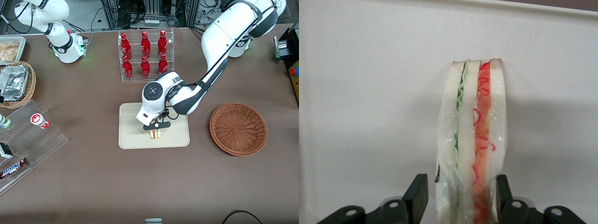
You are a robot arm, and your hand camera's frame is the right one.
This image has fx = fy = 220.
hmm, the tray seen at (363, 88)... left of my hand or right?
I'm going with left.
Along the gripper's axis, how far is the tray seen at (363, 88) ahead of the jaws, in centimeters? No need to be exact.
6 cm in the pointing direction.
